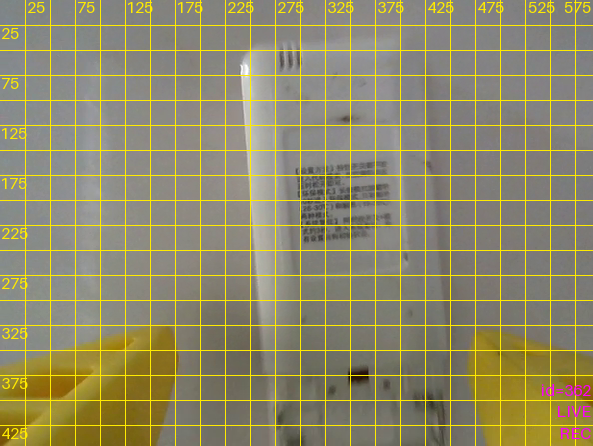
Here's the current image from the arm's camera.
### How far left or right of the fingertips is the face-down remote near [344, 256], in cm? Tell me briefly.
0.6 centimetres to the right, roughly.

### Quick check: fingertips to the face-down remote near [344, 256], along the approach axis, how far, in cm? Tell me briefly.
2.4 centimetres from the fingertips.

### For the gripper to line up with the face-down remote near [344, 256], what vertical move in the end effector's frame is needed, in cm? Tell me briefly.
That's 1.0 centimetres up, gripper frame.

